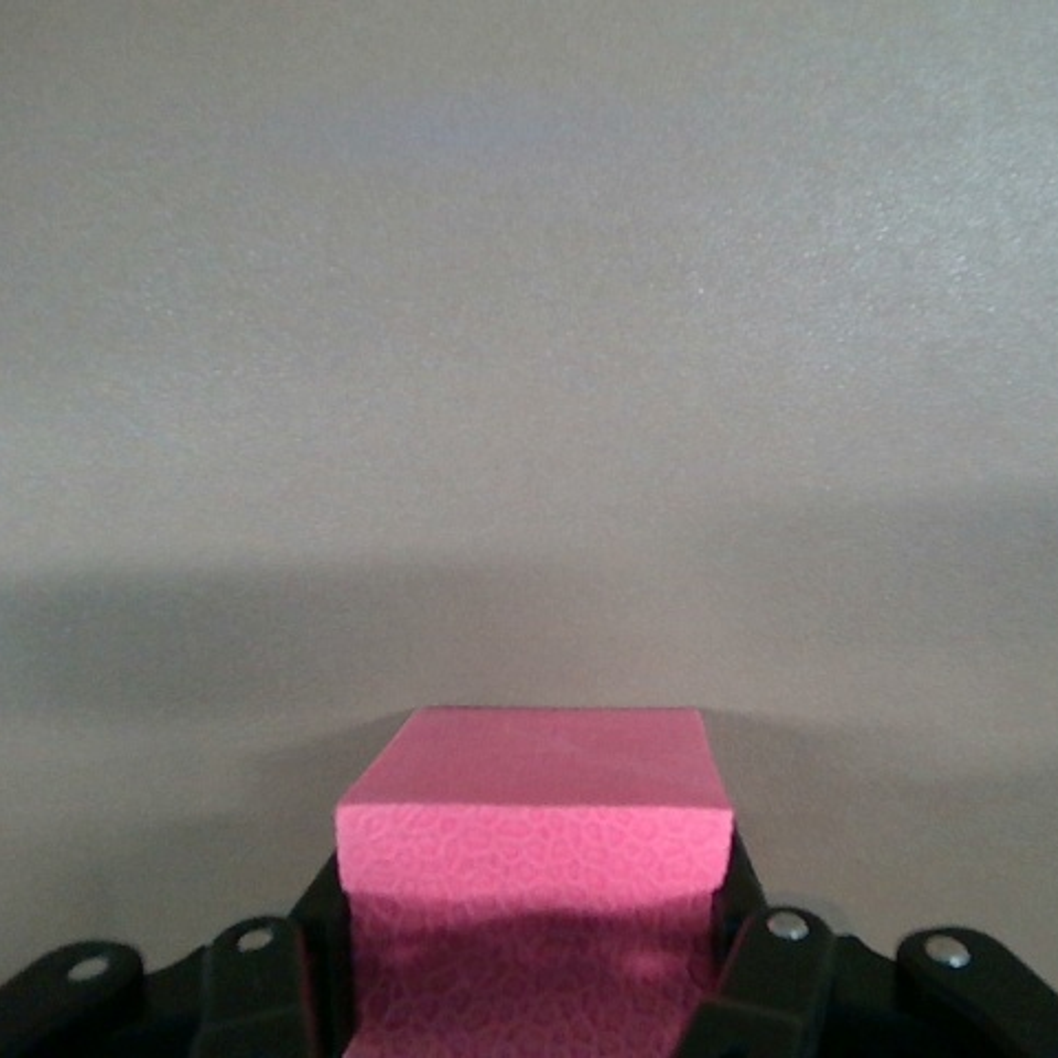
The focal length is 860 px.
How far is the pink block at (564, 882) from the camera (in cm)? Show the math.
Real span ≈ 5.6 cm
Edge pixels: (342, 882), (719, 882)
Span in pixels = 719 − 342 = 377 px
Depth = focal length × real span ÷ span in pixels = 860 × 5.6 ÷ 377 = 12.8 cm
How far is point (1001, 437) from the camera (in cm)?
17.3
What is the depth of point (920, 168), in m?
0.167
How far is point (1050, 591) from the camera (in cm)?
17.7
